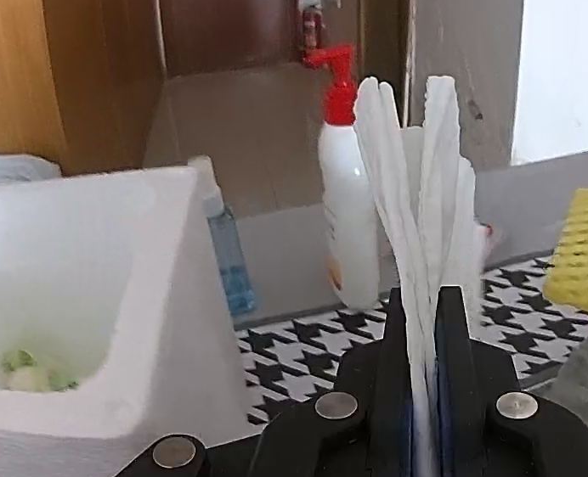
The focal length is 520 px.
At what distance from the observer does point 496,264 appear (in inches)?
17.03

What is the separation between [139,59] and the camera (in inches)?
102.93

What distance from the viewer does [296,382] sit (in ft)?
1.173

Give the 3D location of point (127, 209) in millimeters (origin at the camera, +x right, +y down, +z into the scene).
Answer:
(-92, -13, 277)

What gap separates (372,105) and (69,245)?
0.228 meters

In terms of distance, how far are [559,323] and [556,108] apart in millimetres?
1265

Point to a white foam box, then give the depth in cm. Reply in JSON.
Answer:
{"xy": [20, 341], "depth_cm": 31.6}

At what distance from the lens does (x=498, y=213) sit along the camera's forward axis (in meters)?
0.500

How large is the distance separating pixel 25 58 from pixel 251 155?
1389 mm

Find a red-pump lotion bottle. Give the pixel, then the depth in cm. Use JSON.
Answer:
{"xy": [345, 205], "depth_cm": 36.2}

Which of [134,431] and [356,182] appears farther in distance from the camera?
[356,182]

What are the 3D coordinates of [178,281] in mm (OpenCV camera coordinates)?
(-47, 18, 209)

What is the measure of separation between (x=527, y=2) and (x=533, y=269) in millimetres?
1100

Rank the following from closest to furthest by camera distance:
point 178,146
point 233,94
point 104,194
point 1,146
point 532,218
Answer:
point 104,194 → point 532,218 → point 1,146 → point 178,146 → point 233,94

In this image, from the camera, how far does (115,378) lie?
0.518ft

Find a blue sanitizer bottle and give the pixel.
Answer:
[228, 256]

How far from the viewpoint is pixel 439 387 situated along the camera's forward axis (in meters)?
0.089

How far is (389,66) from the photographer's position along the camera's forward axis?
2.776 meters

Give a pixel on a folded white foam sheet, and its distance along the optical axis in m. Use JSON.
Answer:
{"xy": [420, 188], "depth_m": 0.121}

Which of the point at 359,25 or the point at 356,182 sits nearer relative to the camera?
the point at 356,182

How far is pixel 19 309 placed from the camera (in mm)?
308
